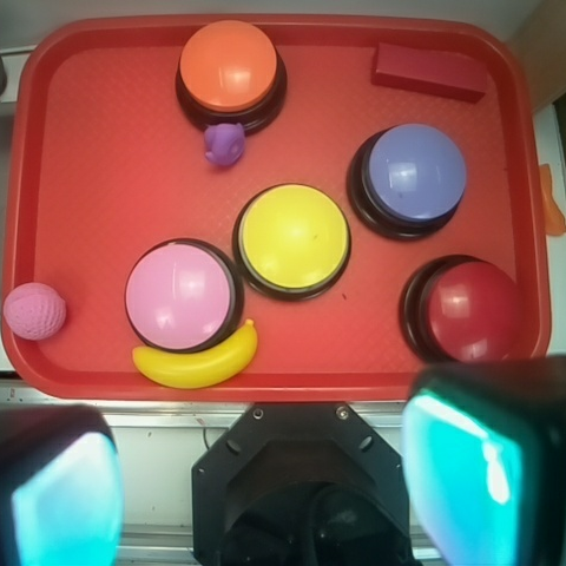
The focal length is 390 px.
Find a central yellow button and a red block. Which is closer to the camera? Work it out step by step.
Central yellow button: at (294, 239), depth ≈ 25.7 cm
Red block: at (428, 71), depth ≈ 29.7 cm
Compare the depths: 25.7 < 29.7
Answer: central yellow button
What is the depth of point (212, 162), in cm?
29.0
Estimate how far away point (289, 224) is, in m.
0.258
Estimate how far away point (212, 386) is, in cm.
27.1
